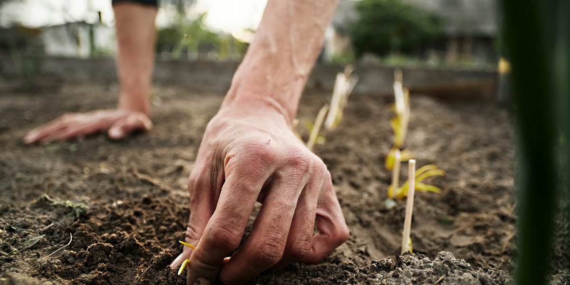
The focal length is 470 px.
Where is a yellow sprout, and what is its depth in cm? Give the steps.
Position in the image: (418, 183)
Opposite edges: (388, 194), (442, 170)
Span in the image = √((442 - 388)² + (194 - 170)²) = 59 px
Actual span ≈ 7.5 cm
Distance from the camera = focal length · actual span / span in the image = 470 · 7.5 / 59 = 59.7 cm
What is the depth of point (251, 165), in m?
0.389
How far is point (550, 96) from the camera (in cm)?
25.8
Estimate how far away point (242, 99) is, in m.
0.463
